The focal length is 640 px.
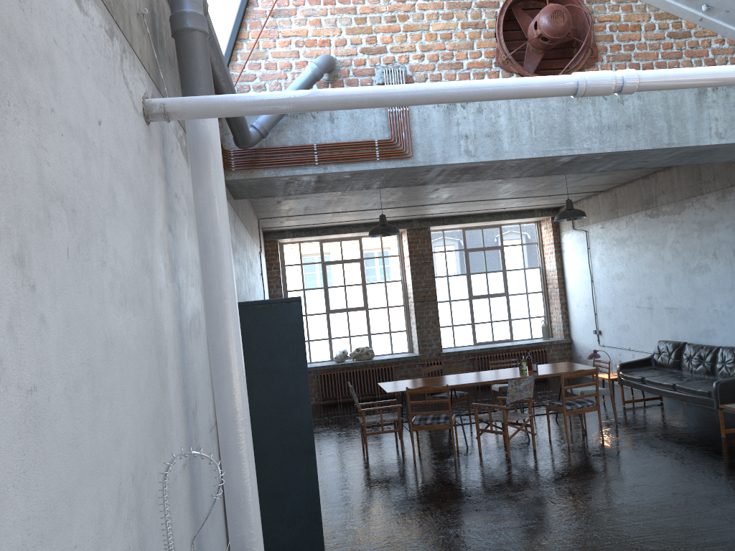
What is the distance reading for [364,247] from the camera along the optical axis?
15142mm

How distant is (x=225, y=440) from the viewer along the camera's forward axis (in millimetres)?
2841

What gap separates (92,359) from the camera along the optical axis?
168 cm

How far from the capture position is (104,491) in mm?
1680

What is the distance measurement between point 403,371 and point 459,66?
29.9 feet

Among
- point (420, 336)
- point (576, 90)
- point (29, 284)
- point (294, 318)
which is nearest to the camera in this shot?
point (29, 284)

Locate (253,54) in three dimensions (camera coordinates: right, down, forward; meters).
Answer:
(-1.07, -2.08, 6.00)

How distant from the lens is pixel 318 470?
27.9ft

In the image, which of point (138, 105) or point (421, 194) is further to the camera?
point (421, 194)

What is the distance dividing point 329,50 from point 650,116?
10.6 ft

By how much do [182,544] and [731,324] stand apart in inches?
356

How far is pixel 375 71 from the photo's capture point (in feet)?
20.0

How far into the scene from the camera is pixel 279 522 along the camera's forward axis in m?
5.21

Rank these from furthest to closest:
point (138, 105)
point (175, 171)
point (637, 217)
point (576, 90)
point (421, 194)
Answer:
point (637, 217) > point (421, 194) > point (175, 171) > point (576, 90) > point (138, 105)

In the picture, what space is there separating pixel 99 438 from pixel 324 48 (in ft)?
16.8

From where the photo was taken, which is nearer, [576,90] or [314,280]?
[576,90]

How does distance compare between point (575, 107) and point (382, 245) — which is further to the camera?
point (382, 245)

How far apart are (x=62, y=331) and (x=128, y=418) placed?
0.58m

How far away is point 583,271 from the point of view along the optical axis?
13.8 meters

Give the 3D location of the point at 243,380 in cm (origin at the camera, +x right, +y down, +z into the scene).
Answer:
(-56, 48, 290)

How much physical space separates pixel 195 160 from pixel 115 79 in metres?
0.71

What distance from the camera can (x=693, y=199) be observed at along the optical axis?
32.4ft

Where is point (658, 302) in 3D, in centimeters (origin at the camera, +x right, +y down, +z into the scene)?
(507, 47, 1109)
